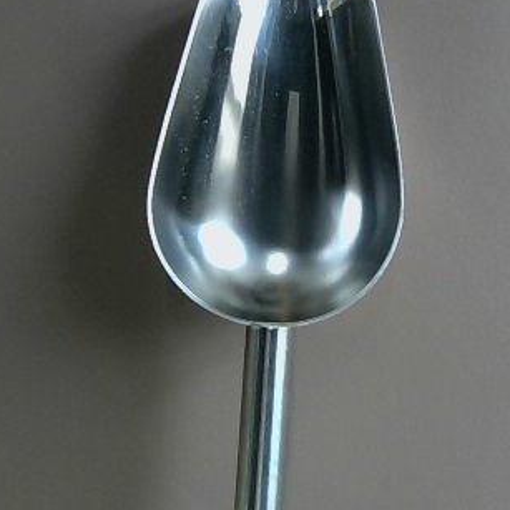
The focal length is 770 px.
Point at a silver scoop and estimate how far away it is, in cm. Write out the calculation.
Position in the image: (274, 195)
Edges: (157, 251), (355, 300)
Span in the image = √((355 - 157)² + (300 - 251)²) = 204 px
Real span ≈ 7.4 cm
Depth = focal length × real span / span in the image = 770 × 7.4 / 204 = 27.9 cm
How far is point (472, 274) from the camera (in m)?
0.334
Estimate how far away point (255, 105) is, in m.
0.298
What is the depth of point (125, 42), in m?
0.327
